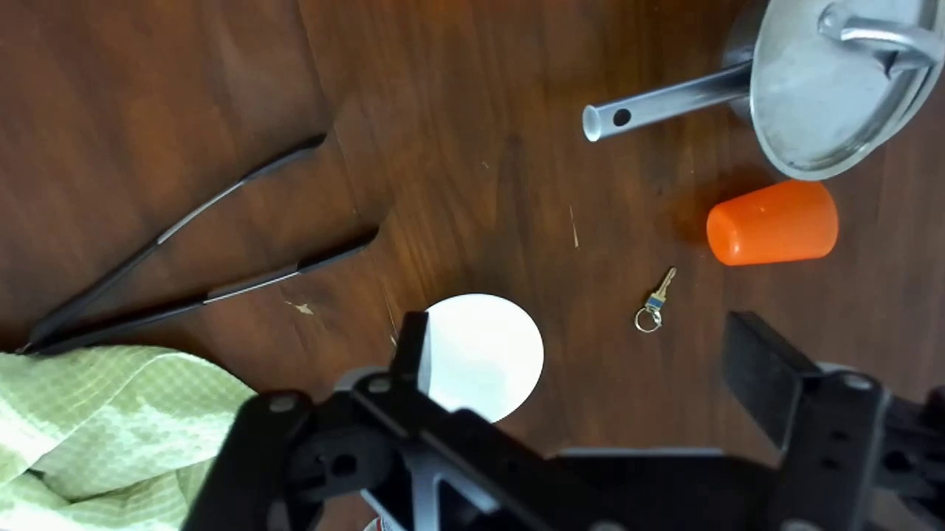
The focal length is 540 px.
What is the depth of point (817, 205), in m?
0.463
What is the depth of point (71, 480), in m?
0.440
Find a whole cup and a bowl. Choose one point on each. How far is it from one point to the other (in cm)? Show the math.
Whole cup: at (774, 223), depth ≈ 46.6 cm
Bowl: at (488, 354), depth ≈ 50.9 cm
Gap across the image ≈ 27.2 cm
Depth gap = 50.9 − 46.6 = 4.3 cm
Straight-line distance = √(gap across the image² + depth gap²) = √(27.2² + 4.3²) = 27.5 cm
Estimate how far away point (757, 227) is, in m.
0.467
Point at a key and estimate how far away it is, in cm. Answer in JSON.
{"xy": [655, 301], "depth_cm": 53.5}
